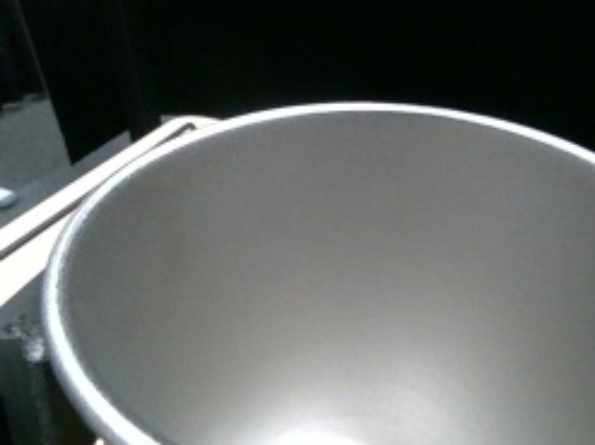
- How far does the camera sit from the point at (473,39)?
(A) 51.1 in (B) 29.1 in
- B
- Estimate depth: the point at (516,273).
(A) 2.6 in (B) 5.9 in (C) 3.9 in (D) 9.0 in
- C
- Give the depth of the point at (550,22) relative to the camera.
(A) 221.8 in (B) 26.2 in (C) 53.4 in (D) 108.9 in
- B
- In this picture, how far from the camera is the point at (463,227)?
(A) 4.3 in (B) 7.9 in (C) 14.4 in
- A
- Depth comparison between the point at (181,126) and the point at (283,275): which is farther?
(A) the point at (181,126) (B) the point at (283,275)
- A
